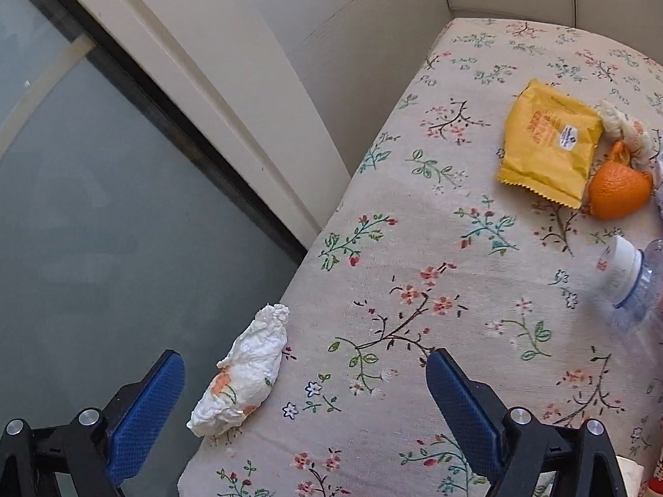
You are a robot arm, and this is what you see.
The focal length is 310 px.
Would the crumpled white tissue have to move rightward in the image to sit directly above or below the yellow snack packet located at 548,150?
Yes.
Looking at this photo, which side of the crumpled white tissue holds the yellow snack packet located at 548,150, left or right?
Right.
